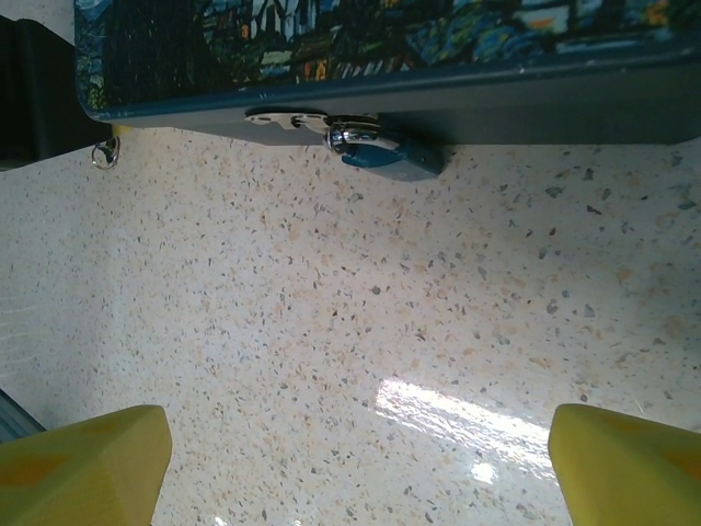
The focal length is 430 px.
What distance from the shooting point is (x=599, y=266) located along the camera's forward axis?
0.119 meters

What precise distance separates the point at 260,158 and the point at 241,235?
0.125 ft

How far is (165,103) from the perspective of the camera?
110 millimetres

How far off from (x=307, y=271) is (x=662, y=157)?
128 mm

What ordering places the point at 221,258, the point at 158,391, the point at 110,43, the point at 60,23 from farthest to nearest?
1. the point at 60,23
2. the point at 158,391
3. the point at 221,258
4. the point at 110,43

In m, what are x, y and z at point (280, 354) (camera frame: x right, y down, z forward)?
(-0.033, 0.040, 0.198)

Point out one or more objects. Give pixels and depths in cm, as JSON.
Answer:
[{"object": "desk", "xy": [383, 329], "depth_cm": 16.4}]

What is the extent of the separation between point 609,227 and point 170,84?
12.2 cm

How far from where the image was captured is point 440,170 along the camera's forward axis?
143 millimetres

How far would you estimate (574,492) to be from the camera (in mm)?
84

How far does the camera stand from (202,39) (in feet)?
0.323

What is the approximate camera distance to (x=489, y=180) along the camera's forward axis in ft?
0.446

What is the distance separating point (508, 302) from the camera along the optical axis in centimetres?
13.5

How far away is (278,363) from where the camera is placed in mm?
200

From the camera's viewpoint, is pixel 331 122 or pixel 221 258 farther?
pixel 221 258

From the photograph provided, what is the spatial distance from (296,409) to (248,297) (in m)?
0.058

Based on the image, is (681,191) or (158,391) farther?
(158,391)

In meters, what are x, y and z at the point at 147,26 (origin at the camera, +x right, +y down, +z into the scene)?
(-0.054, -0.063, 0.112)
